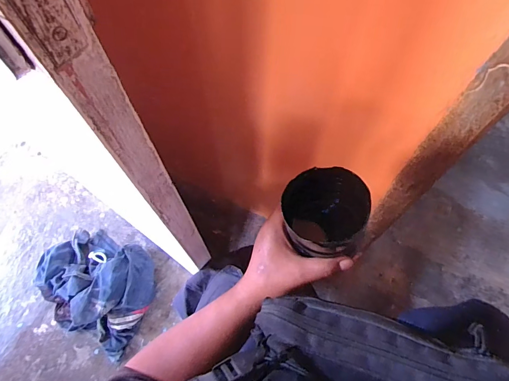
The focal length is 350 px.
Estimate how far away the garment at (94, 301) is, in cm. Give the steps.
Opposite edges: (41, 255), (144, 314)
True span: about 31.2 cm
Span in the image = sqrt((144 - 41)^2 + (314 - 255)^2) = 119 px
Distance = focal length * true span / span in the image = 350 * 31.2 / 119 = 91.8 cm
